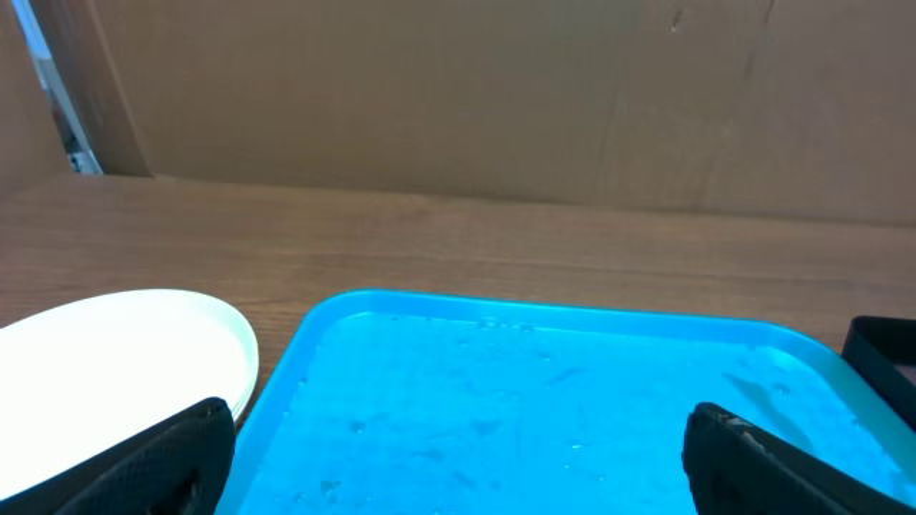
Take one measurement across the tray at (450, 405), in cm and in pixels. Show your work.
Actual size ≈ 40.9 cm
Edge pixels: (259, 401), (887, 405)
Size in pixels = sqrt((887 - 259)^2 + (405 - 401)^2) = 628 px
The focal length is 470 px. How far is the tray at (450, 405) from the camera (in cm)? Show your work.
Depth = focal length * actual size / size in pixels = 470 * 40.9 / 628 = 30.6 cm
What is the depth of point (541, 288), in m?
0.442
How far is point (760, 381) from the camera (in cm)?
34.1
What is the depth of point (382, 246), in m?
0.496
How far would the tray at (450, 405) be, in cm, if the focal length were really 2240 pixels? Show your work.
Depth = focal length * actual size / size in pixels = 2240 * 40.9 / 628 = 145.9 cm
